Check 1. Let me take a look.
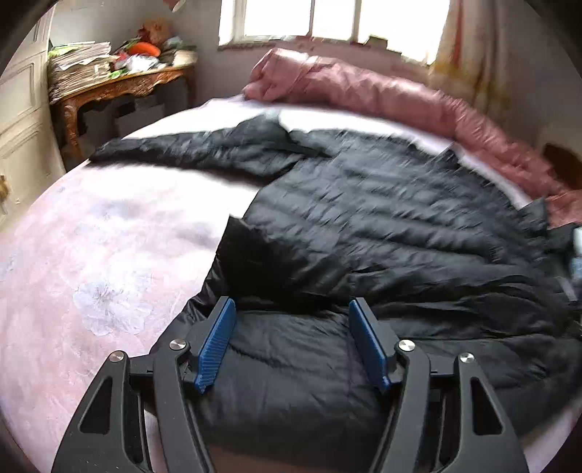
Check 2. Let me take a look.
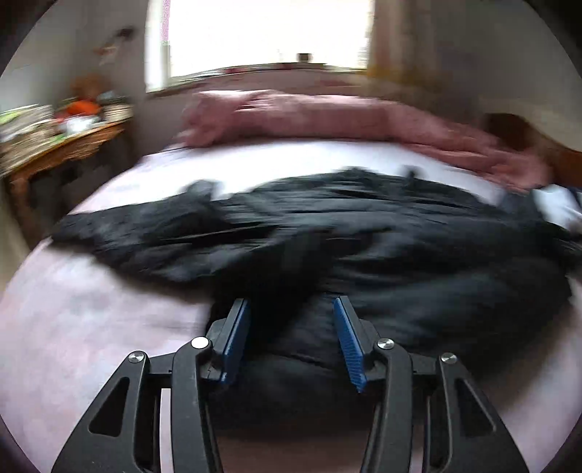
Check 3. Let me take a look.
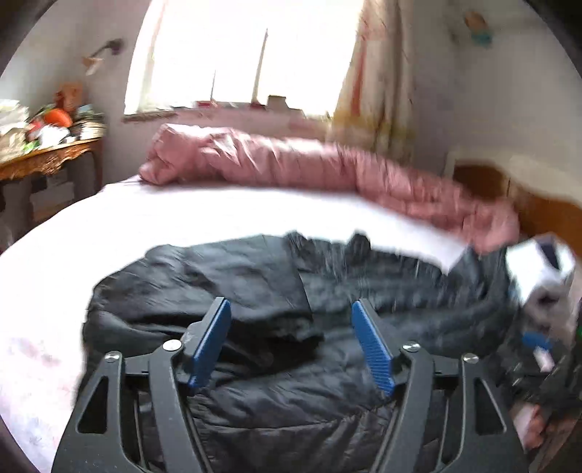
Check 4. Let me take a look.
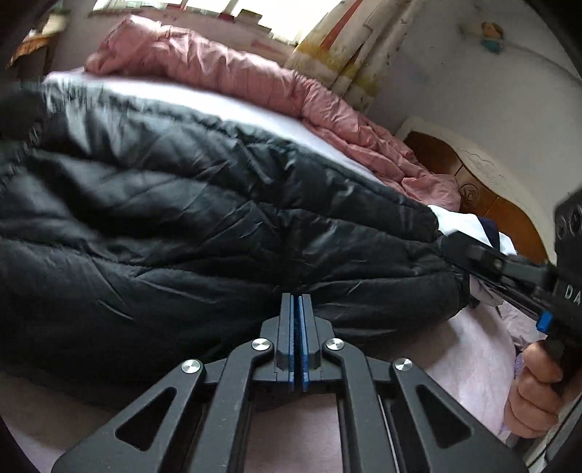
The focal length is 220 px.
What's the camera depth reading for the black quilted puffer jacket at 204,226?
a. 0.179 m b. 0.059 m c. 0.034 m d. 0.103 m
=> d
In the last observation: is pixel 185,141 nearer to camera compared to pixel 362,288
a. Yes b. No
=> a
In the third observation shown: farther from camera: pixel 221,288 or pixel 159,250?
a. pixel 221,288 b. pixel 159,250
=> b
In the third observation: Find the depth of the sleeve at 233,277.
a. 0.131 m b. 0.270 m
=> b
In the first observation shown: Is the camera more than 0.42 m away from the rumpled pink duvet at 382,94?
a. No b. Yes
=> b
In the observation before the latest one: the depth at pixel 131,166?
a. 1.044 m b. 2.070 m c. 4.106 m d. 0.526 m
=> a
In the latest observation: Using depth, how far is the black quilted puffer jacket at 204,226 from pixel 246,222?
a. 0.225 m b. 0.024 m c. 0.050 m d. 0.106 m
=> b
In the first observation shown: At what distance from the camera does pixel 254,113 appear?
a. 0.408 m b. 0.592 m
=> b
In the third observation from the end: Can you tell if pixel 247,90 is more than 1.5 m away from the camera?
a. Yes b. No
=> b
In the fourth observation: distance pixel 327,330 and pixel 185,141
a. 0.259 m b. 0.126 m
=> b
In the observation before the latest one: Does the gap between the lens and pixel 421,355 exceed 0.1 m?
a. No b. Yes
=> a
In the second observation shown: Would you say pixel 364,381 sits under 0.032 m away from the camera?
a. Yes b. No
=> b
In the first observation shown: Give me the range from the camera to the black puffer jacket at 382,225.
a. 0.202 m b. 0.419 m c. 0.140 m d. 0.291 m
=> a
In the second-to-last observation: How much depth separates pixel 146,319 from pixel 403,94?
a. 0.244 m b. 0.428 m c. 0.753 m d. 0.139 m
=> c
